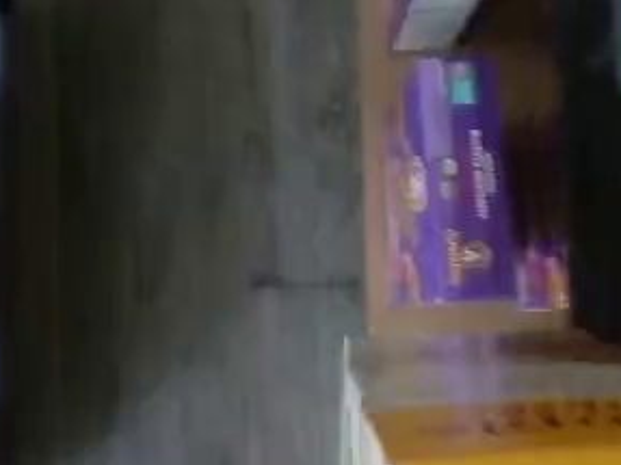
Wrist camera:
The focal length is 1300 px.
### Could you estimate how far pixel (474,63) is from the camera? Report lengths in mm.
736

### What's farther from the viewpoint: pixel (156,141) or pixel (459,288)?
pixel (156,141)

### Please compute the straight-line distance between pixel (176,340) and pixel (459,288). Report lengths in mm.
324

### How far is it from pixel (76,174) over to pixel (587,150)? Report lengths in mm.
719

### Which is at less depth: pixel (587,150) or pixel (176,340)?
pixel (587,150)

